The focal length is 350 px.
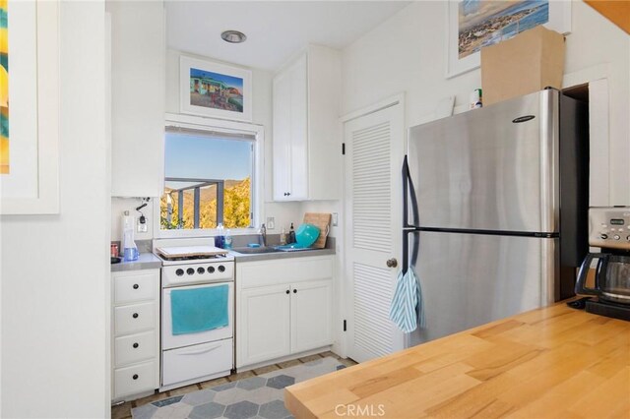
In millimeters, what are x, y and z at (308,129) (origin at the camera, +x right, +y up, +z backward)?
(-55, 686, -2971)

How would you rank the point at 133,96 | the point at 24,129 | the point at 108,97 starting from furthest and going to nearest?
the point at 133,96
the point at 108,97
the point at 24,129

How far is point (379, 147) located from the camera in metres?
2.64

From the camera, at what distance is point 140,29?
2.39 metres

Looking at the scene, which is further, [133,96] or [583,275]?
[133,96]

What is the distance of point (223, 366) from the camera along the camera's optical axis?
264 cm

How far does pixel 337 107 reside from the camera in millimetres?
3088

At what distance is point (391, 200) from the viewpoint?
2508mm

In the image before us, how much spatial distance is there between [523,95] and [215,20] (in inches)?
87.1

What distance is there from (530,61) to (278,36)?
2.01m

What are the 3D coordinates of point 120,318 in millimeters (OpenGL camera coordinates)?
(-1275, -713, -2279)

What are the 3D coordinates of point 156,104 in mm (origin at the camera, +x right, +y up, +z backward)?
(-1134, 748, -2479)

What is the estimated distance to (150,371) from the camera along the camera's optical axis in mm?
2369

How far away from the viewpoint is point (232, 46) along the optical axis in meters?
3.01

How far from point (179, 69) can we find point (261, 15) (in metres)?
1.01

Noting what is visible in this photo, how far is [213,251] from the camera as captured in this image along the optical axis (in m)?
2.74

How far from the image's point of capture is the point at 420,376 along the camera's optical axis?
693 millimetres

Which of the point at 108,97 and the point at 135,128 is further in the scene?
the point at 135,128

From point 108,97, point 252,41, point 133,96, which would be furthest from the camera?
point 252,41

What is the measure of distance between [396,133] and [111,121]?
1.95 m

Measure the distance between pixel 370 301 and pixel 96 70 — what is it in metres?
2.29

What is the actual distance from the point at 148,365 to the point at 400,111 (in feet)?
8.11

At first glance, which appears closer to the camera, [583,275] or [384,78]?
[583,275]
